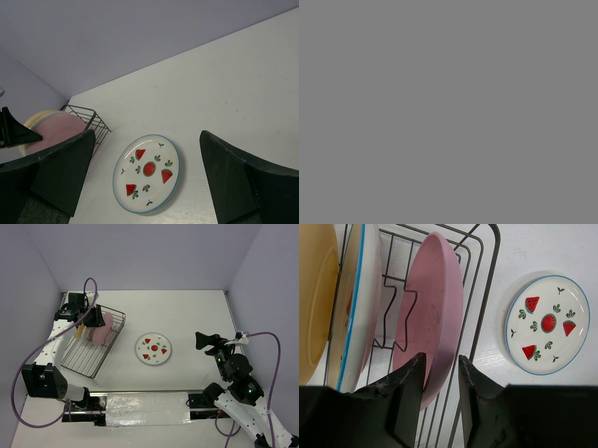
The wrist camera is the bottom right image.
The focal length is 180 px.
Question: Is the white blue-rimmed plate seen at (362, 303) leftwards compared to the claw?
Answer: yes

